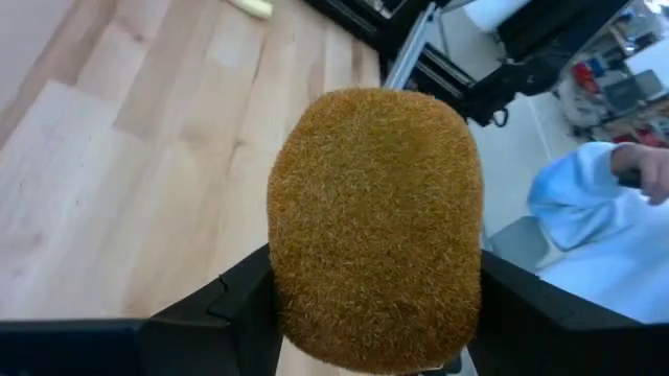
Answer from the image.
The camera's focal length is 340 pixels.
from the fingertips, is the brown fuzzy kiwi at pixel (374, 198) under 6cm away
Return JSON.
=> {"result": true}
